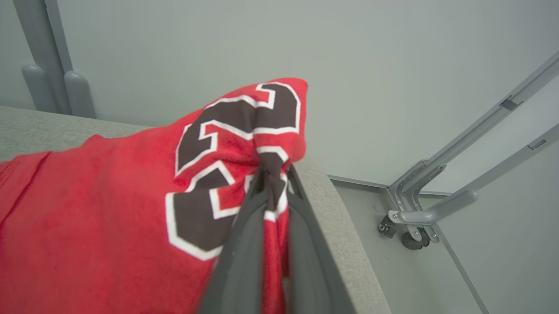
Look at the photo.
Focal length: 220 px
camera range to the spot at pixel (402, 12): 39 centimetres
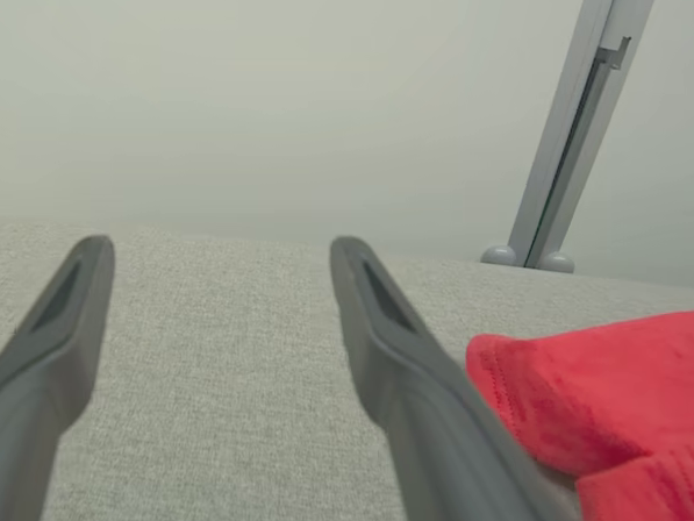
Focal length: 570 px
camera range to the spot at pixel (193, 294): 35 centimetres
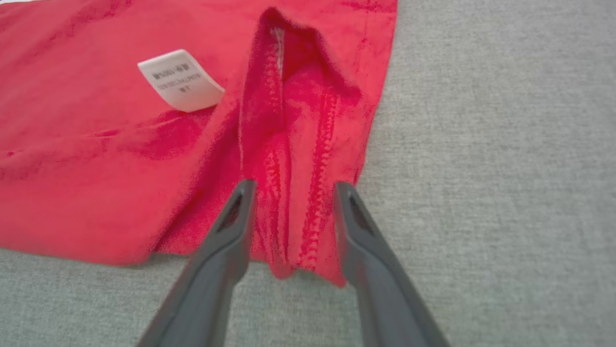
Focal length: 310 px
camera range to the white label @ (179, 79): 13 centimetres
